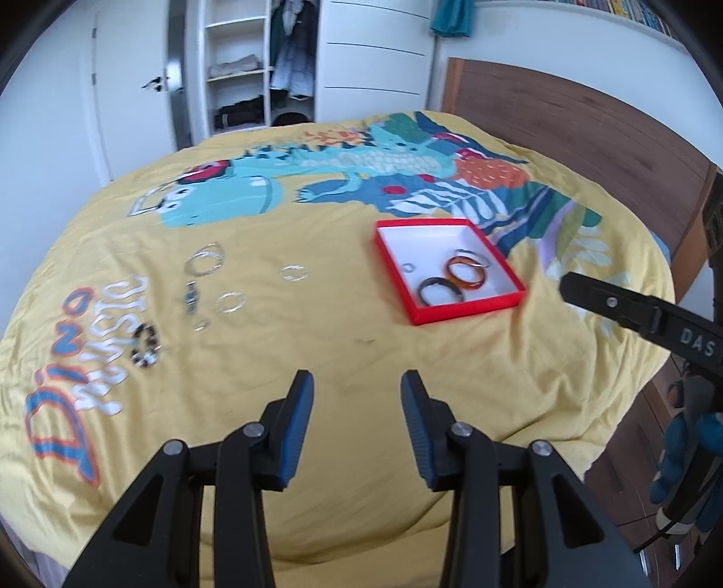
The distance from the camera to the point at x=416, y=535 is 7.6 in.
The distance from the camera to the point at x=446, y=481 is 2.5 in.
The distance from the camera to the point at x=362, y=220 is 20.8 in.
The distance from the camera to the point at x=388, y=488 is 9.0 in.
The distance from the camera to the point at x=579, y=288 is 4.8 in.
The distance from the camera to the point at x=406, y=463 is 9.7 in.
